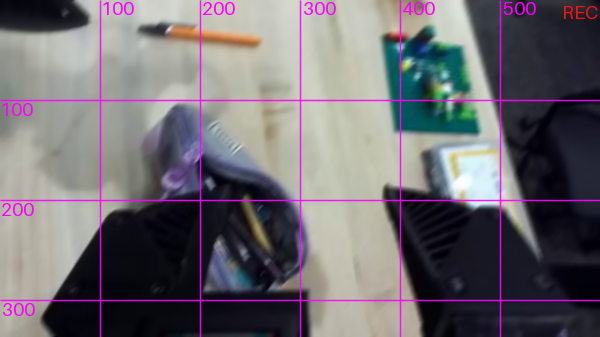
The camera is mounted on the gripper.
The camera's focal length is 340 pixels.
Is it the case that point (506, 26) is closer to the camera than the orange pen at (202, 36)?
nope

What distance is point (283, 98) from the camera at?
454 millimeters

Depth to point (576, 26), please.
2279 millimeters

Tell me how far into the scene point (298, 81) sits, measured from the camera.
468 millimeters

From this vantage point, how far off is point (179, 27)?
418 millimeters

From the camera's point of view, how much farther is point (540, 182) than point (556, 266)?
517 millimeters

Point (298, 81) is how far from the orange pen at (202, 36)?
134 millimeters

